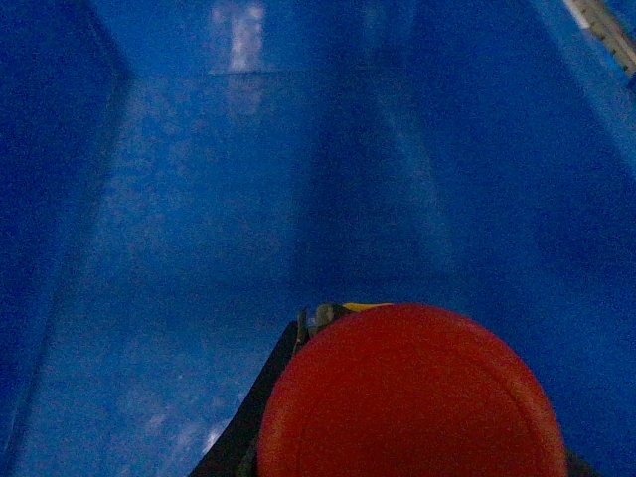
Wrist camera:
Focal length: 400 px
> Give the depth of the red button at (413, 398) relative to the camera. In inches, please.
2.4 inches
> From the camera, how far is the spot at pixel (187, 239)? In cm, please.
33.0 centimetres
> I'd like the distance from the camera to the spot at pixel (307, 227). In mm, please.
338 millimetres
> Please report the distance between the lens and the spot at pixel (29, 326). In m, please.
0.278 metres
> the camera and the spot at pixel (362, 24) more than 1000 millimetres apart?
nope
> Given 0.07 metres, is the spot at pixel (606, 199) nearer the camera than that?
nope
